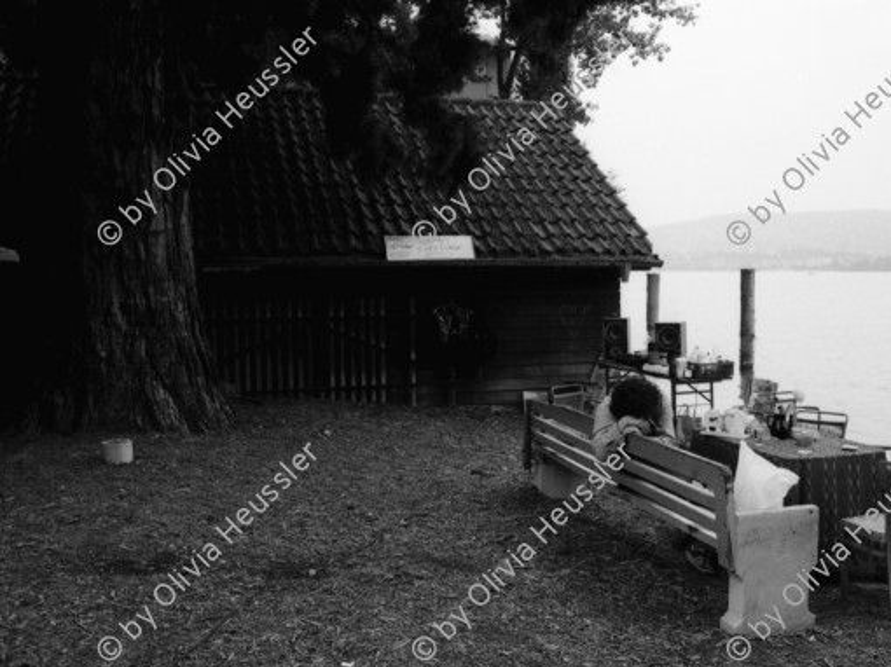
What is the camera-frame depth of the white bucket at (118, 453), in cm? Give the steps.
Opposite edges: (102, 451), (134, 451)
Real size across the line of sight ≈ 28.8 cm
Apparent size = 134 - 102 = 32 px
Focal length ≈ 940 px
Depth = focal length * real size / apparent size = 940 * 28.8 / 32 = 846.0 cm
